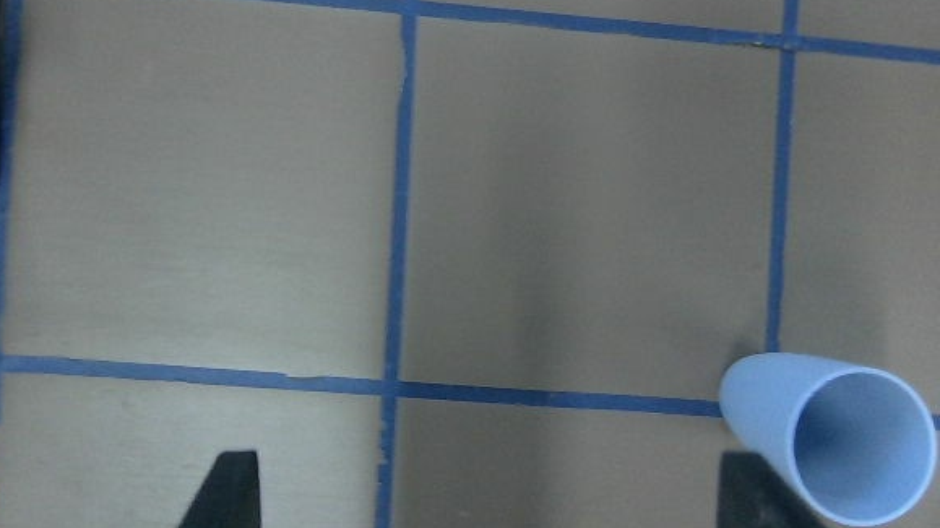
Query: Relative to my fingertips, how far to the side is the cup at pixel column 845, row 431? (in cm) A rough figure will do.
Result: Right by 24 centimeters.
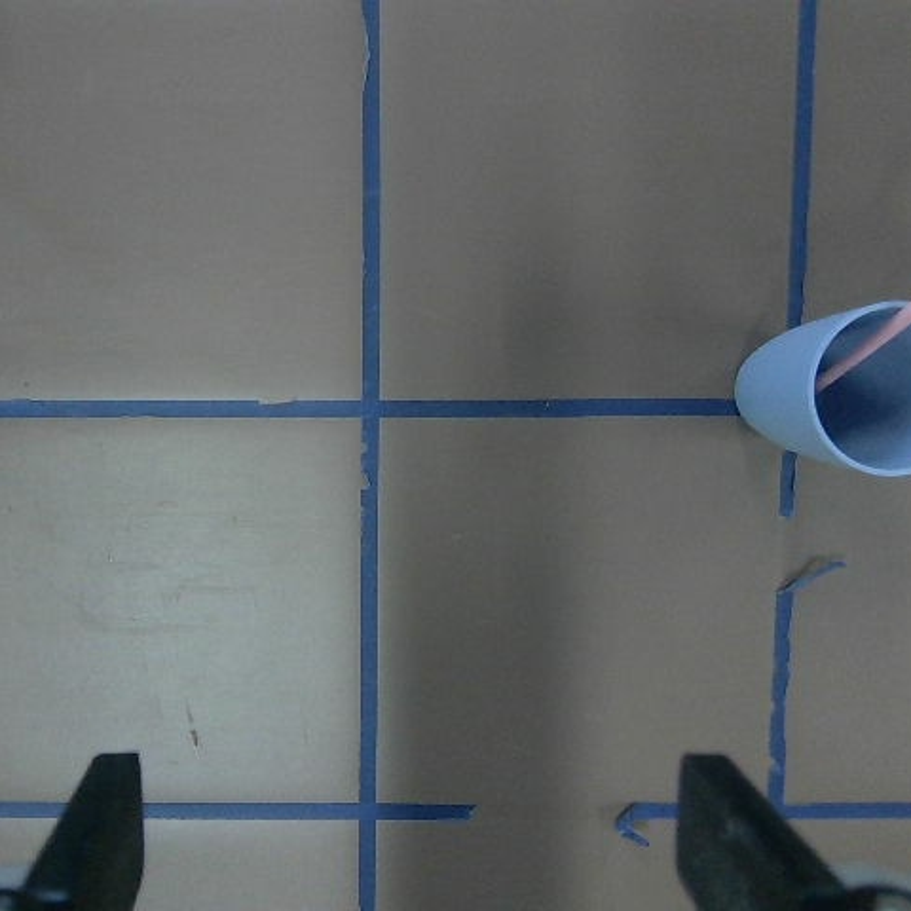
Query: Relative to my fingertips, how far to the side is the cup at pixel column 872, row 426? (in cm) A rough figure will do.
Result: Right by 27 centimeters.
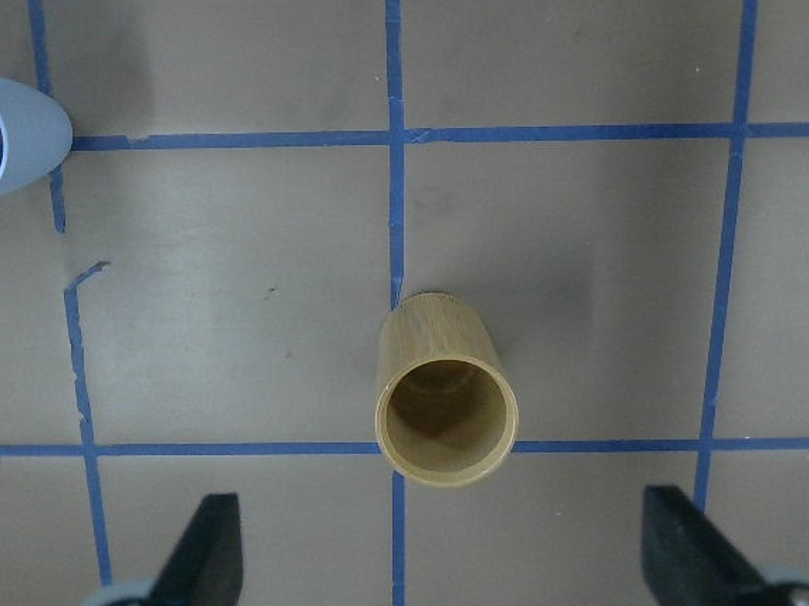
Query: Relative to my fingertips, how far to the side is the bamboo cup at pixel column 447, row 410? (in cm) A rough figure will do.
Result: Right by 3 centimeters.
